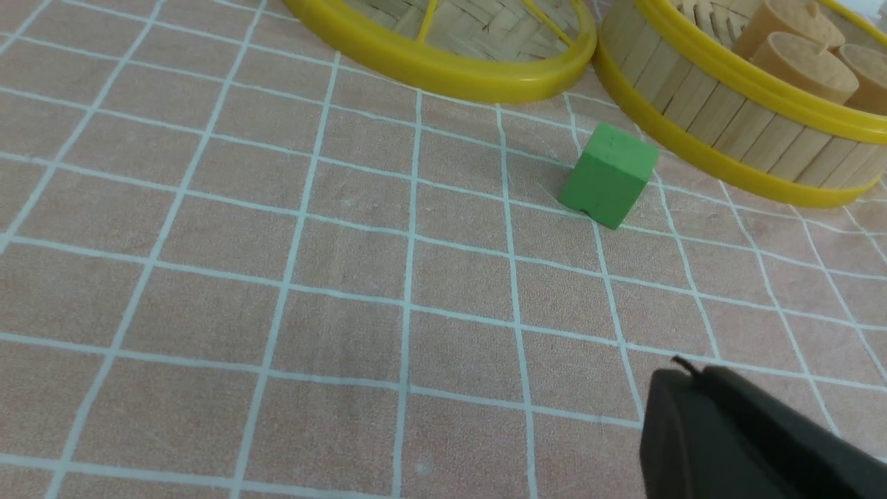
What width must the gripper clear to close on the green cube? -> 34 millimeters.
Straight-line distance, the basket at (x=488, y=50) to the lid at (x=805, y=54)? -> 191 millimeters.
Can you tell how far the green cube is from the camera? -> 307 millimeters.
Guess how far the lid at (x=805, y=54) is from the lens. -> 377 millimeters.
